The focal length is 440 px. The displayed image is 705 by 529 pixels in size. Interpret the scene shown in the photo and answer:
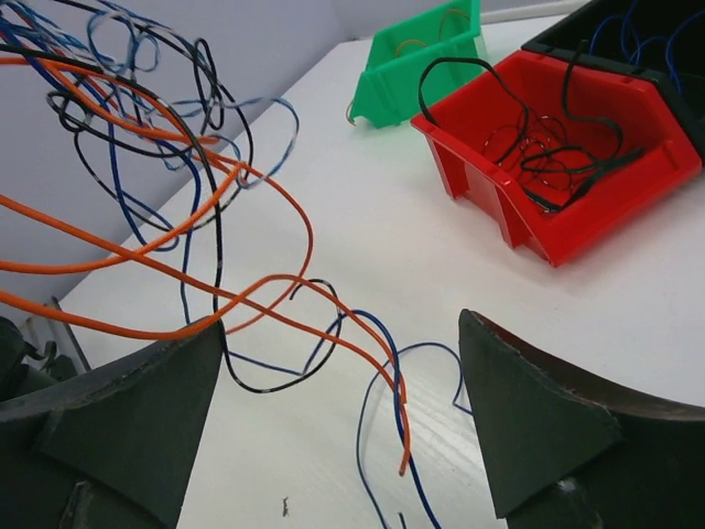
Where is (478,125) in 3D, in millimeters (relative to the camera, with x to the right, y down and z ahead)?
(114, -131, 399)

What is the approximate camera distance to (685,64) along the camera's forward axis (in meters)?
0.360

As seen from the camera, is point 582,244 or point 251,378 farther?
point 251,378

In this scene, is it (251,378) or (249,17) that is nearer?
(251,378)

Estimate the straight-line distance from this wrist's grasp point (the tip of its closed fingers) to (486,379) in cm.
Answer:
5.2

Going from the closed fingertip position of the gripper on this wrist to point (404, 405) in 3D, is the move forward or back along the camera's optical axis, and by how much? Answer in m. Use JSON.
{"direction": "forward", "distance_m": 0.153}

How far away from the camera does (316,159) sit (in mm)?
594

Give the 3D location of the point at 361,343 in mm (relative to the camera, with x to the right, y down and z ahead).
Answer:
(6, 62, 354)

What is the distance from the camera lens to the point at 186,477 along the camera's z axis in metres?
0.117

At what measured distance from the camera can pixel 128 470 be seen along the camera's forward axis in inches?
3.46

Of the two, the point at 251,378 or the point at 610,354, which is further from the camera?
the point at 251,378

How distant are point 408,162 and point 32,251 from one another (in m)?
0.583

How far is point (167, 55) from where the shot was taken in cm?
69.7

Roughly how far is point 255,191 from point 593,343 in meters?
0.476

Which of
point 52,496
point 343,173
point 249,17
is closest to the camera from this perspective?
point 52,496

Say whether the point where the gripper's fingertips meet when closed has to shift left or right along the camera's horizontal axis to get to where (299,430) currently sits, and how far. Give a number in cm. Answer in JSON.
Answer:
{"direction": "left", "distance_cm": 3.7}

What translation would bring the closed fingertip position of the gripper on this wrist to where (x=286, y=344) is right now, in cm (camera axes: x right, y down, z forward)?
(-5.5, 5.0, 24.2)

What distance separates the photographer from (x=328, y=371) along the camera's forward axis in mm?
351

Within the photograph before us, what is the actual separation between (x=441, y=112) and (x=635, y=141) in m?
0.153

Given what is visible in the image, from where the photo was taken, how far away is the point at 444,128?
15.43 inches

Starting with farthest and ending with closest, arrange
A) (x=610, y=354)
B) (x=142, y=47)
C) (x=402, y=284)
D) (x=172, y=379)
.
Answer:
(x=142, y=47) > (x=402, y=284) > (x=610, y=354) > (x=172, y=379)

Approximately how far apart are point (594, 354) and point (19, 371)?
49.8 centimetres

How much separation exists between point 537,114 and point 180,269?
452 mm

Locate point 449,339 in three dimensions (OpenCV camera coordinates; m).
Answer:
(0.070, 0.053, 0.320)

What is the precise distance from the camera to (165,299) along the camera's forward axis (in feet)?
1.760

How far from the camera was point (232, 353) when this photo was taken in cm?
41.6

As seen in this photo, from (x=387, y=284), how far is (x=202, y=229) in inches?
13.43
